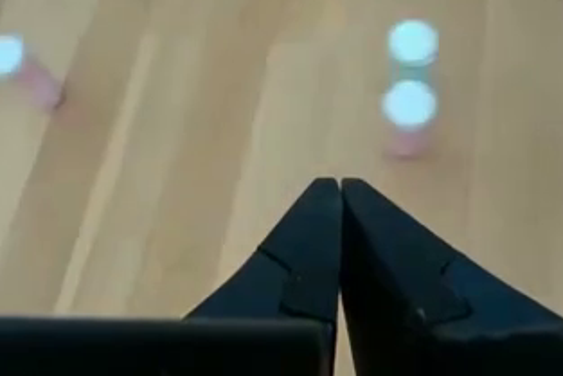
Please determine how far apart the pink bottle near 6,62 and the white cap near 411,99 are. Report lengths in cm. Tell me briefly.
About 23.9 centimetres.
Quick check: width of the white cap near 411,99? Report lengths in cm. Answer in a sentence.
I'd estimate 2.8 centimetres.
How much distance separates the camera from the white cap near 411,99? Report lengths in cm. Tell me briefly.
About 31.1 centimetres from the camera.
